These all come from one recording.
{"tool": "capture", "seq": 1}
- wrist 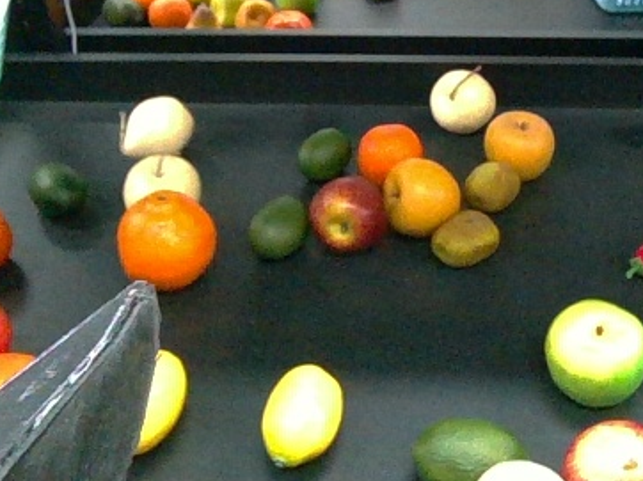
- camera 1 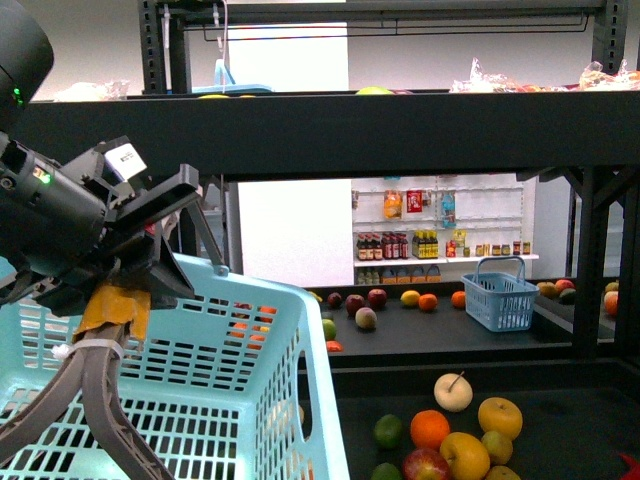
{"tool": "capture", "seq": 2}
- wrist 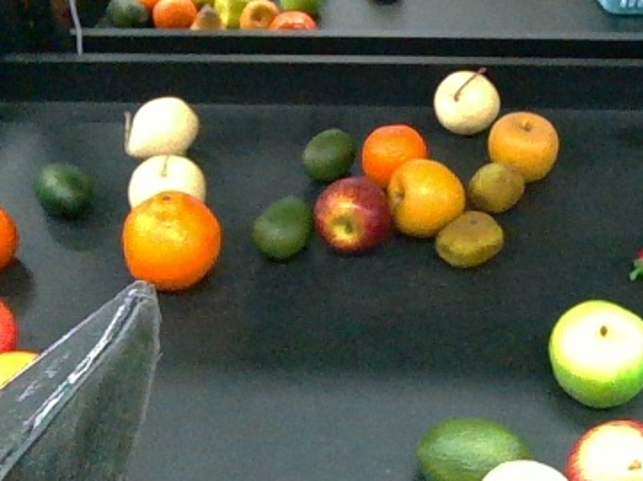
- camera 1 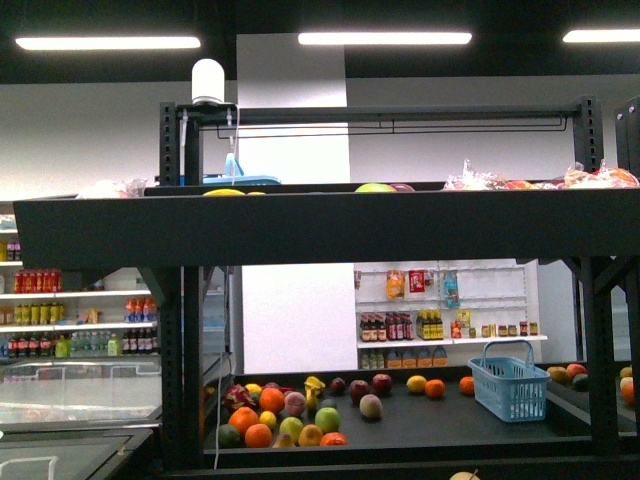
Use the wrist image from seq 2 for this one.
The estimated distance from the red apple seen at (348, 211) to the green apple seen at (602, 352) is 28.4 cm.
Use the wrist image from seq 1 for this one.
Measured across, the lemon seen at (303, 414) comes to 6.1 cm.
